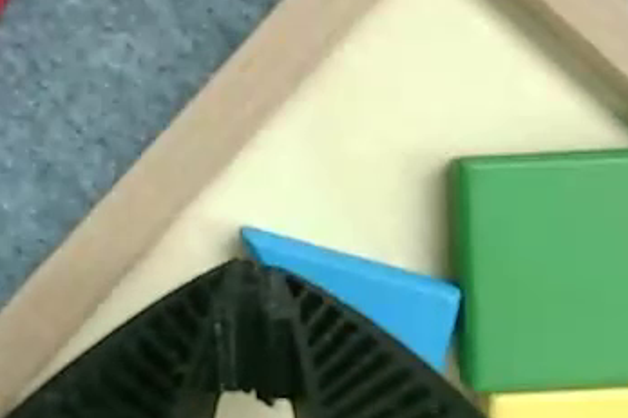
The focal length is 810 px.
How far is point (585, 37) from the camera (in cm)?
12.4
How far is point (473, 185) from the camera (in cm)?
12.1
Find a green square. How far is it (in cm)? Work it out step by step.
Location: (569, 243)
Endpoints: (568, 155), (581, 386)
Apparent span = √((581 − 568)² + (386 − 155)²) = 231 px
Physical span ≈ 3.4 cm
Distance from the camera = focal length × physical span ÷ apparent span = 810 × 3.4 ÷ 231 = 11.9 cm
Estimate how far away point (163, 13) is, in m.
0.131
